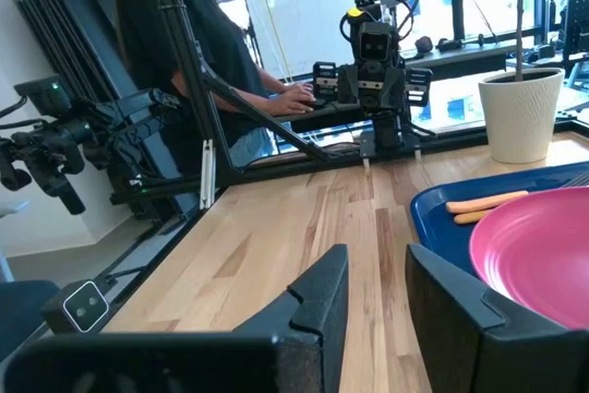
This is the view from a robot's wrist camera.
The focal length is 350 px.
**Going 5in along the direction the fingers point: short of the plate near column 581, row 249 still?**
Yep

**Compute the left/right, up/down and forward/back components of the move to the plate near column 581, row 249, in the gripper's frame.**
Right 8.9in / down 4.6in / forward 8.5in

